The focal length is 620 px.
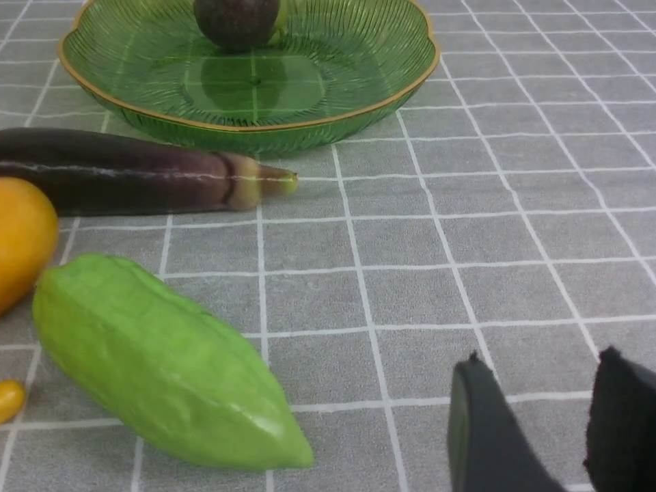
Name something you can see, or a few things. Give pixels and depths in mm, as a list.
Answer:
- cucumber (159, 361): 206 mm

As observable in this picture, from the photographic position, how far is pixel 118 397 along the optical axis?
8.24 inches

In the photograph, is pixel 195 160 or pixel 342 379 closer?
pixel 342 379

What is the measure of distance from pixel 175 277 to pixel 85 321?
0.079m

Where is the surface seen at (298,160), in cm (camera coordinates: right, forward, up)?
(-1.7, 37.2, 5.1)

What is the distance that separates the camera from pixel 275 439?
202mm

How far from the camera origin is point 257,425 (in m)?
0.201

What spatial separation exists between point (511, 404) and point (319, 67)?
29.0cm

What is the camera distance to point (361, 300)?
29.0 centimetres

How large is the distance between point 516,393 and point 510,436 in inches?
7.22

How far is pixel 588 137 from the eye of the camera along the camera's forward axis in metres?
0.398

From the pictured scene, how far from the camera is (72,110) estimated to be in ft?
1.341

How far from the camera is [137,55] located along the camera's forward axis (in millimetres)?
442

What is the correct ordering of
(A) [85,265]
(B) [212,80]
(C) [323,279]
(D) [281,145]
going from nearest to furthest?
(A) [85,265]
(C) [323,279]
(D) [281,145]
(B) [212,80]

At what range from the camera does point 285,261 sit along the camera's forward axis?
308mm

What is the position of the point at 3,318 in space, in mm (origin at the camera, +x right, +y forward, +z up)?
(-146, 273, -33)

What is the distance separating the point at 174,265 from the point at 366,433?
127 mm

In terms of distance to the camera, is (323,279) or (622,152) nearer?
(323,279)
